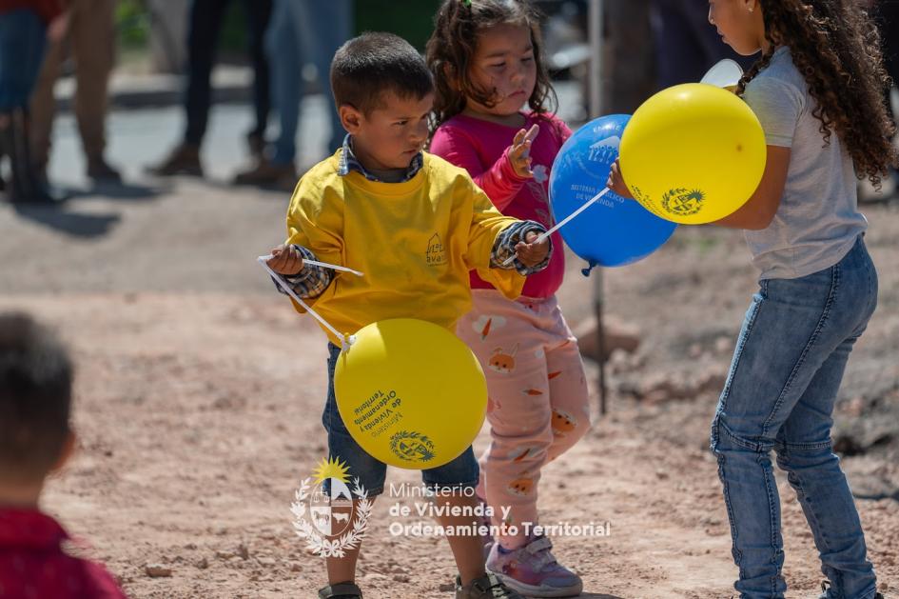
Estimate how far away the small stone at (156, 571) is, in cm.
766.0
